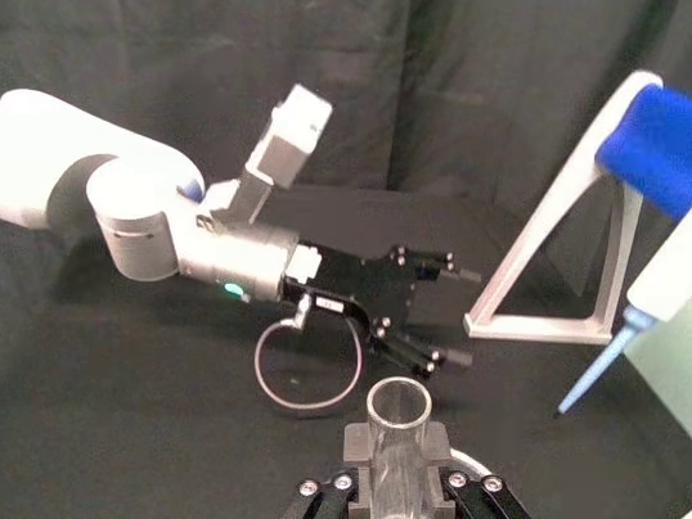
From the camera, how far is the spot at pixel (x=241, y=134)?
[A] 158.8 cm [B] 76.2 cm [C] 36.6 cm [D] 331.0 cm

B

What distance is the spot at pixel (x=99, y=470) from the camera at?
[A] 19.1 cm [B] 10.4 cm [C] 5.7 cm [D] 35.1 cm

D

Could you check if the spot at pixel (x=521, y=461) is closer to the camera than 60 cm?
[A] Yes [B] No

A

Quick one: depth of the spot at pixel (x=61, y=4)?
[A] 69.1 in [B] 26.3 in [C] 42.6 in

B

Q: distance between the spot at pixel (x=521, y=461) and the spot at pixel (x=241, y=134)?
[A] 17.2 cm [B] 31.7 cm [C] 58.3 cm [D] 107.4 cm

C

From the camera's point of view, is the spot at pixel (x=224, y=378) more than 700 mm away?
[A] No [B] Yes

A

